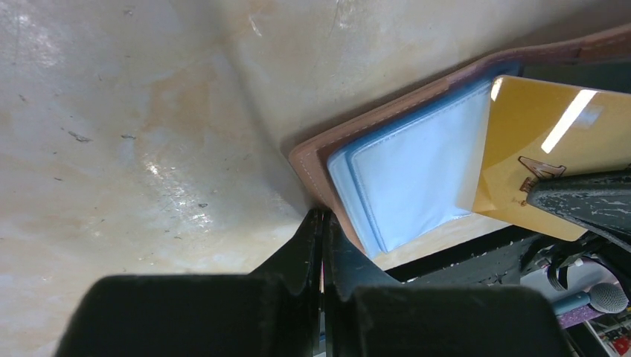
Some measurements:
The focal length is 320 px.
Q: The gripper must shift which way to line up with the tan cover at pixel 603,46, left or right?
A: right
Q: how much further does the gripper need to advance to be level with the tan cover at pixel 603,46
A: 0.8 in
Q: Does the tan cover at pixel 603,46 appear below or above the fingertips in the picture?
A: above
